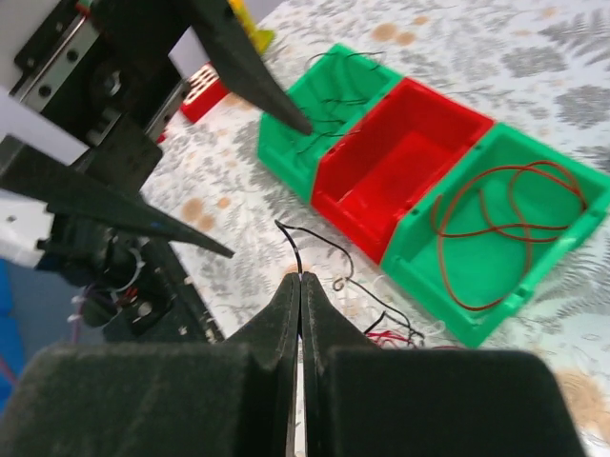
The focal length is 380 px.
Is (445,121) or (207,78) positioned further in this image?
(207,78)

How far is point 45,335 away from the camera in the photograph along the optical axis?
0.57m

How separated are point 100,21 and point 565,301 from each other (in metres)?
0.42

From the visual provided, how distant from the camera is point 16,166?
0.15m

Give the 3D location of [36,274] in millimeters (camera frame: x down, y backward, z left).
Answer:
(72, -637, 462)

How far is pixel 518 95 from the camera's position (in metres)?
0.45

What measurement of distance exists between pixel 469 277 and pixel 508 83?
0.860ft

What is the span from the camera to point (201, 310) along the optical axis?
19.74 inches

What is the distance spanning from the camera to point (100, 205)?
0.598 feet

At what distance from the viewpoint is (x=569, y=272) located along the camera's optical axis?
0.36 metres

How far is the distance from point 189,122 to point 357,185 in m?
0.35

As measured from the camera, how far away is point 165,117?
9.44 inches

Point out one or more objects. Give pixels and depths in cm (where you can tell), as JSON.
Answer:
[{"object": "red bin", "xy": [400, 162], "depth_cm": 47.1}, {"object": "green bin", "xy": [505, 229], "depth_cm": 39.1}, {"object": "black cable", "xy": [297, 249]}]

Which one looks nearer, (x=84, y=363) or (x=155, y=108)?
(x=84, y=363)

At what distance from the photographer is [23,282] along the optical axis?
641 mm

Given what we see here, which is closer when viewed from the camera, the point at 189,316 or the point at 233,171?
the point at 189,316

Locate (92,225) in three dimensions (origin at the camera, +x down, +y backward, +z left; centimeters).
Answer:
(-0.9, -45.5, 26.0)

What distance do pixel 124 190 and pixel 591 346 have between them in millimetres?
400
